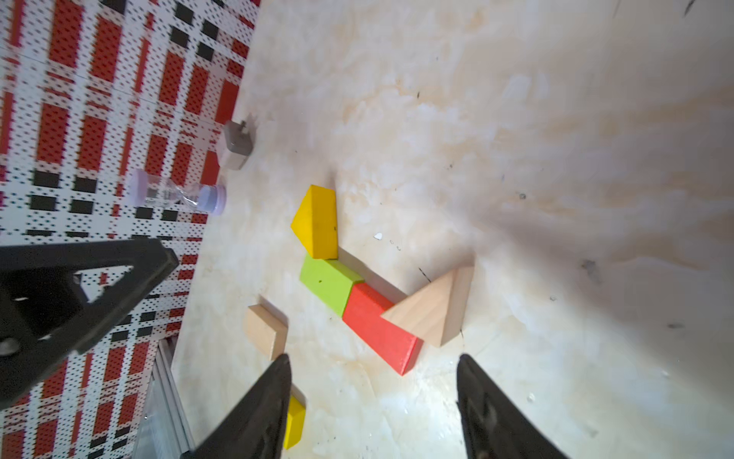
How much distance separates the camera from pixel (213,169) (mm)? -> 465 millimeters
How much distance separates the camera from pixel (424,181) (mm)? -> 180 millimeters
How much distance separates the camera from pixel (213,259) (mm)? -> 385 millimeters
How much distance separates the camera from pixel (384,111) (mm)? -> 207 millimeters
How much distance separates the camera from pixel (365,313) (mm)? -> 184 millimeters
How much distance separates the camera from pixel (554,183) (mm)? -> 134 millimeters
